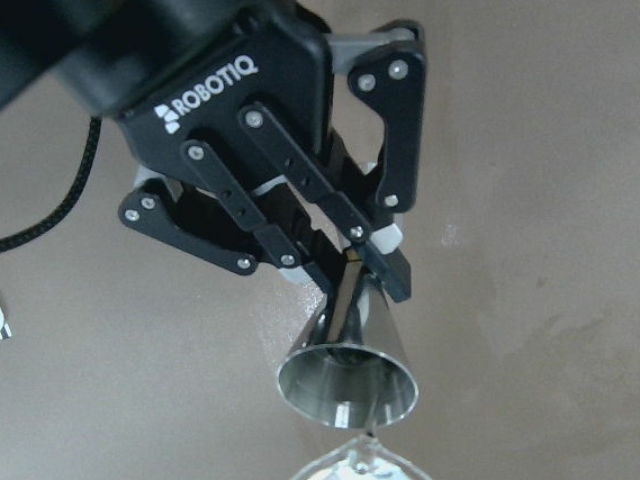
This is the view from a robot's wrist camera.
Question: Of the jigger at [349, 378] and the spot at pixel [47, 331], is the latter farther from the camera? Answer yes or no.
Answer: Yes

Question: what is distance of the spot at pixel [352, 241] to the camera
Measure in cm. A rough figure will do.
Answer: About 18cm

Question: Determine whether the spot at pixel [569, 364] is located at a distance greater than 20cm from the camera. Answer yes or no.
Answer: Yes

